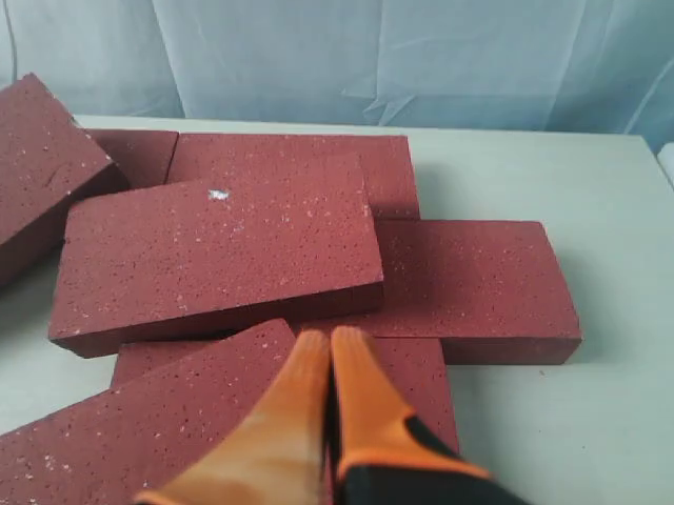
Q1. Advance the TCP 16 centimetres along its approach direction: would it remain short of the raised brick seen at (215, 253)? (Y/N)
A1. Y

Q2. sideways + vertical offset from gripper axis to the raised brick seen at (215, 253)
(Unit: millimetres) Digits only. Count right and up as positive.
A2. -85, -78

